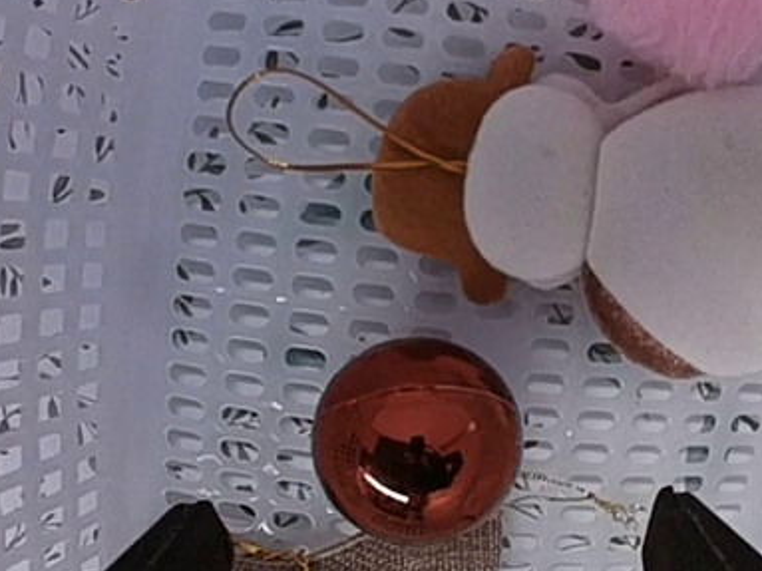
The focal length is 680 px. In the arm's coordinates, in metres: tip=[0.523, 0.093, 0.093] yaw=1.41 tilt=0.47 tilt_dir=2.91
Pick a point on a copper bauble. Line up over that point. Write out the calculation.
Copper bauble: at (416, 424)
Spot straight below the gripper: (423, 446)
Error right in the picture ≈ -0.001 m
Error up in the picture ≈ 0.005 m
Picture right, in the arm's axes = (cos(yaw), sin(yaw)) = (cos(1.41), sin(1.41)) = (0.160, 0.987)
Picture up, in the arm's axes = (-sin(yaw), cos(yaw)) = (-0.987, 0.160)
Move = error right × picture right + error up × picture up = -0.001 × (0.160, 0.987) + 0.005 × (-0.987, 0.160) = (-0.005, 0.000) m
Goal = tip + move = (0.523, 0.093) + (-0.005, 0.000) = (0.518, 0.093) m
Distance to move = √((-0.005)² + 0.000²) = 0.005 m
Already lined up (within 0.02 m)? 0.005 < 0.02, so yes
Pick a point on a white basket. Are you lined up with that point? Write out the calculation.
White basket: at (86, 319)
Spot straight below the gripper: (423, 446)
Error right in the picture ≈ -0.083 m
Error up in the picture ≈ 0.024 m
Picture right, in the arm's axes = (cos(yaw), sin(yaw)) = (cos(1.41), sin(1.41)) = (0.160, 0.987)
Picture up, in the arm's axes = (-sin(yaw), cos(yaw)) = (-0.987, 0.160)
Move = error right × picture right + error up × picture up = -0.083 × (0.160, 0.987) + 0.024 × (-0.987, 0.160) = (-0.037, -0.078) m
Goal = tip + move = (0.523, 0.093) + (-0.037, -0.078) = (0.486, 0.015) m
Distance to move = √((-0.037)² + (-0.078)²) = 0.086 m
Lined up (within 0.02 m)? 0.086 ≥ 0.02, so no
